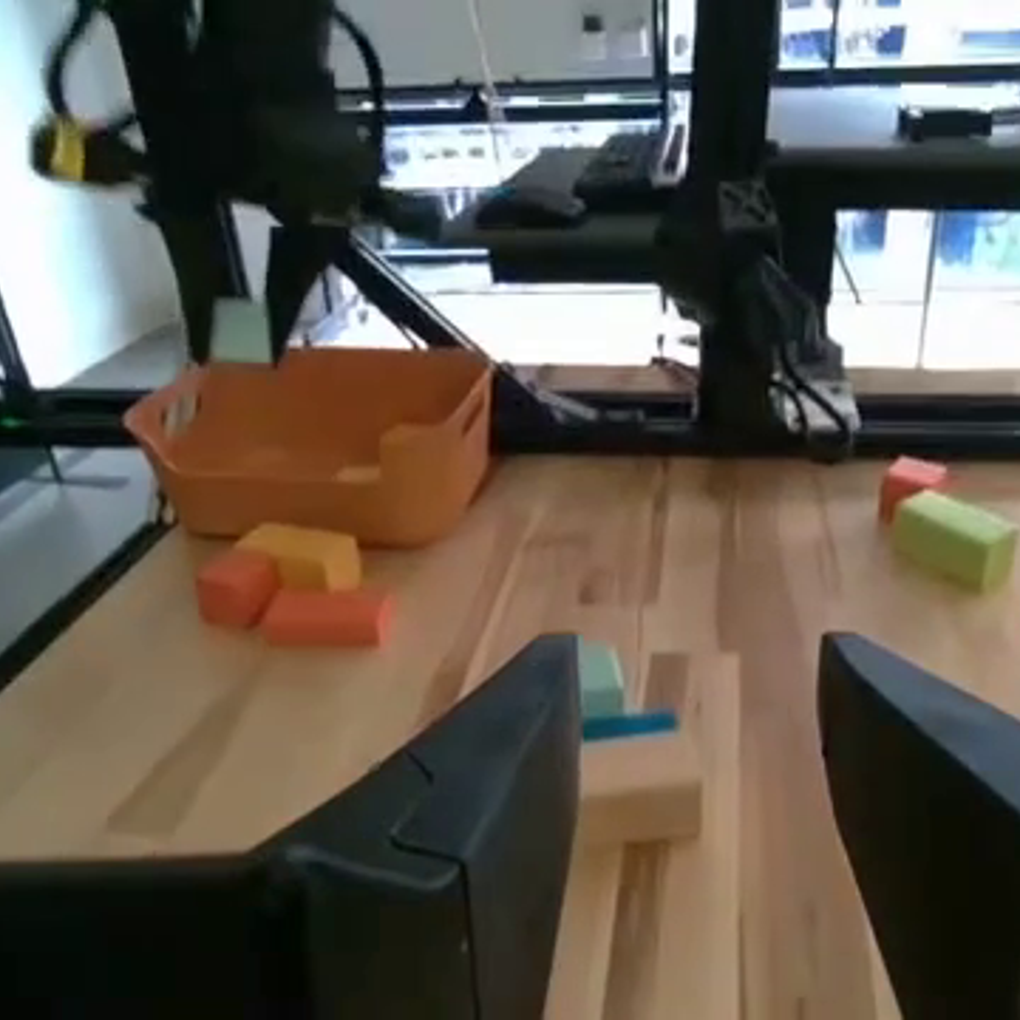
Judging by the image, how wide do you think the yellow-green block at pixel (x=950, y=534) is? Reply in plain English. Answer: Close to 4 centimetres.
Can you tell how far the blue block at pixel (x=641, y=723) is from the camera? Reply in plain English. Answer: Somewhere near 38 centimetres.
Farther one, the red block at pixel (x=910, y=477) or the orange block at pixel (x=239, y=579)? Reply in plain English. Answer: It's the red block.
